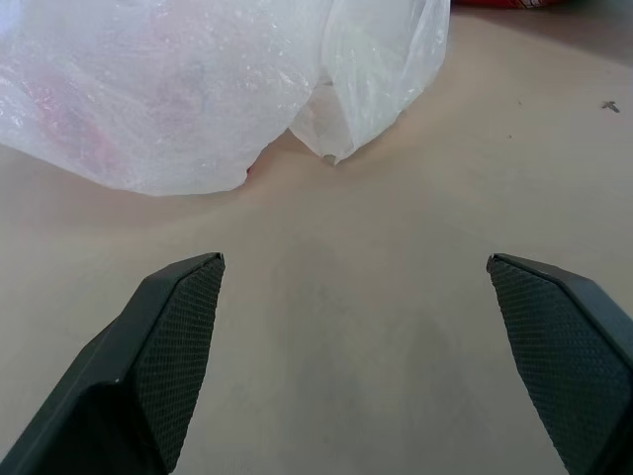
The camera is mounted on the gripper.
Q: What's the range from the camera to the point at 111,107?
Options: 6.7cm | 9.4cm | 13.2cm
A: 13.2cm
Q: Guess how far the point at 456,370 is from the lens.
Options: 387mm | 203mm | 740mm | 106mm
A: 106mm
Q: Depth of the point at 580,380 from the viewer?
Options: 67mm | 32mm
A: 67mm
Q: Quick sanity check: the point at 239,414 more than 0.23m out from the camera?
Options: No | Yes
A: No
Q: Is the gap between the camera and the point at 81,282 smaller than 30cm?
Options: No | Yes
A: Yes
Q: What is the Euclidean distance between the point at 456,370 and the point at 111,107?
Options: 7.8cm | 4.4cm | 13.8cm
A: 13.8cm
